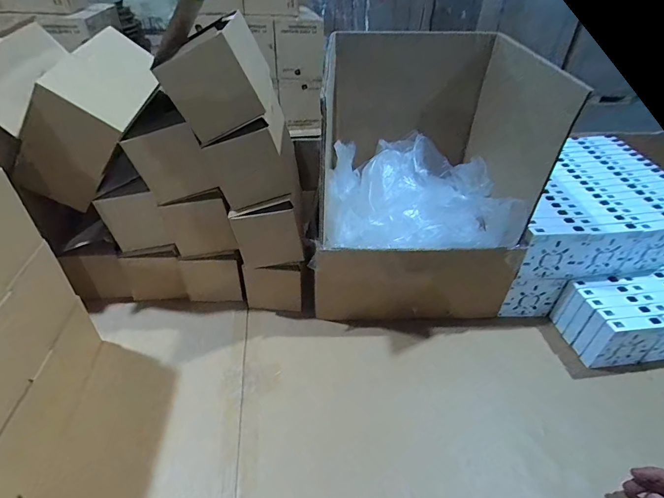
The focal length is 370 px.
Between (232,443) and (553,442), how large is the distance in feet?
1.330

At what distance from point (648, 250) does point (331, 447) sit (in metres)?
0.567

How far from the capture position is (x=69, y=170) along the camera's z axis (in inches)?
19.57

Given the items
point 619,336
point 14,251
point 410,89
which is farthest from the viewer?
point 410,89

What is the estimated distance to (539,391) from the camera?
52.8cm

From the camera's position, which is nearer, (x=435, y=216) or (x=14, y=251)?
(x=14, y=251)

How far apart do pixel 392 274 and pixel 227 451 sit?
0.326 m

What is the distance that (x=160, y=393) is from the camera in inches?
19.77

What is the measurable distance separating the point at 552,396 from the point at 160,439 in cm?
52.8

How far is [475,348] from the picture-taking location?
0.574 m

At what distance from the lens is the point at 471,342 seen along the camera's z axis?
22.98 inches

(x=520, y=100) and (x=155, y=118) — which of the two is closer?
(x=155, y=118)

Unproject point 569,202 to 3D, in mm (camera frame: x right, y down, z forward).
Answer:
(383, -76, 599)

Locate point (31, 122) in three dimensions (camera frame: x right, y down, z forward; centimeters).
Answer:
(-35.5, -14.9, 44.0)

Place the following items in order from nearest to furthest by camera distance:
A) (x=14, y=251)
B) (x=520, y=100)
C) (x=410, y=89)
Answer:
(x=14, y=251), (x=520, y=100), (x=410, y=89)

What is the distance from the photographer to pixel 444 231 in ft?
1.792

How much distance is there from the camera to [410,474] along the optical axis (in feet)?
1.463

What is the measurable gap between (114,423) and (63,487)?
0.074m

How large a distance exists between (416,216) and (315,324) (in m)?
0.234

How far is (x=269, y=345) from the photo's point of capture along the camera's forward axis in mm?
561

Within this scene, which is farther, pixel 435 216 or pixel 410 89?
pixel 410 89

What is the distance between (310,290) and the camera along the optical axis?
58.7 centimetres

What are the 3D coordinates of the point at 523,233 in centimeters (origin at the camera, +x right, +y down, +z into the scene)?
(27.6, -2.2, 53.6)
